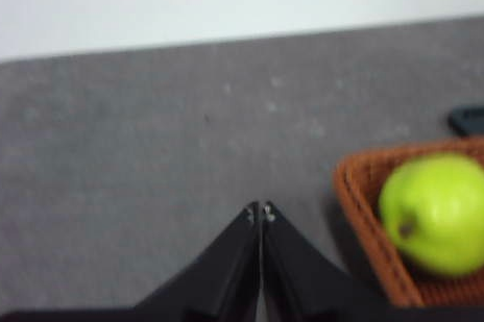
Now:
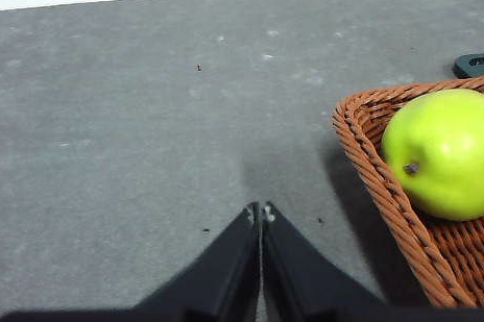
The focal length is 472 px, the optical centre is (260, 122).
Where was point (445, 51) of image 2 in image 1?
[441, 102]
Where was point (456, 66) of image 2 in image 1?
[450, 118]
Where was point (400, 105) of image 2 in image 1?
[394, 169]
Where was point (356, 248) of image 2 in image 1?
hidden
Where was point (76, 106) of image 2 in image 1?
[92, 157]
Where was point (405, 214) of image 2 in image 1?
[397, 272]
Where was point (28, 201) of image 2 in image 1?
[48, 252]
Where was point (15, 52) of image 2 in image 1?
[33, 101]
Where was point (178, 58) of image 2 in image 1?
[188, 108]
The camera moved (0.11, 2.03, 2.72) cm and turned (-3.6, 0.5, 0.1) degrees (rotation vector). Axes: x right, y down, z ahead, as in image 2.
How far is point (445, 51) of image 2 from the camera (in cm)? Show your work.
In image 1: (441, 102)
Lens distortion: small
With the camera's turn undone = (441, 102) rotated by (3.6, -0.5, -0.1) degrees = (437, 72)
Parallax in y = 72 − 51 = 21 px
Pixels from centre = 72 − 122 = -50 px
Depth = (focal length × move down − pixels from centre × move ahead) ÷ parallax = (472 × 2.03 − (-50) × 2.72) ÷ 21 = (958.16 − (-136)) ÷ 21 = 1094.16 ÷ 21 = 52.1 cm
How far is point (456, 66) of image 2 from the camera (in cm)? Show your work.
In image 1: (450, 118)
Lens distortion: small
With the camera's turn undone = (450, 118) rotated by (3.6, -0.5, -0.1) degrees = (446, 88)
Parallax in y = 88 − 66 = 22 px
Pixels from centre = 88 − 122 = -34 px
Depth = (focal length × move down − pixels from centre × move ahead) ÷ parallax = (472 × 2.03 − (-34) × 2.72) ÷ 22 = (958.16 − (-92.48)) ÷ 22 = 1050.64 ÷ 22 = 47.8 cm
